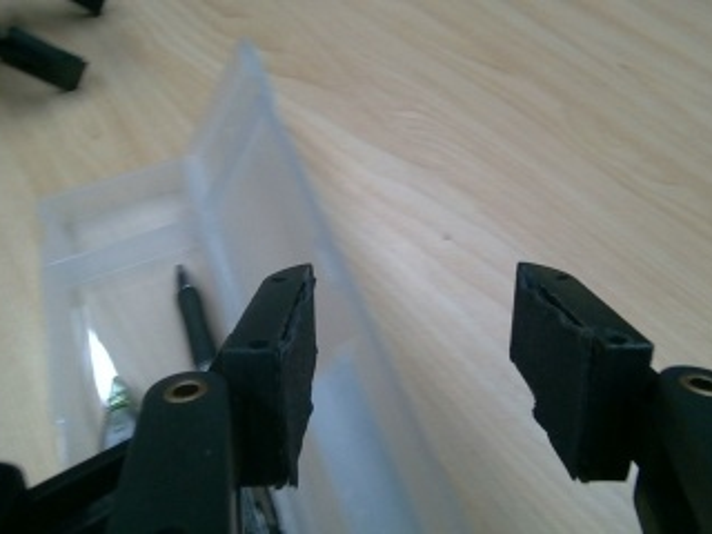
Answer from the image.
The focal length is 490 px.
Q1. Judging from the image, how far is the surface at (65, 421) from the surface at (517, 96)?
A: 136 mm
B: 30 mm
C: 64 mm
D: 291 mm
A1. D: 291 mm

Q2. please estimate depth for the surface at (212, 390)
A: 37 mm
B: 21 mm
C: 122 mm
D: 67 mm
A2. D: 67 mm

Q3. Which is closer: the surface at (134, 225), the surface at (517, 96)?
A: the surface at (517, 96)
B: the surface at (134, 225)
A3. B: the surface at (134, 225)

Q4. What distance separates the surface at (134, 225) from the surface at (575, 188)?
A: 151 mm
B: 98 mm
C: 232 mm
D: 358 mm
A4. C: 232 mm

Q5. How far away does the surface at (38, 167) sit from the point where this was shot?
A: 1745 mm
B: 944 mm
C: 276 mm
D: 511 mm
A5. C: 276 mm

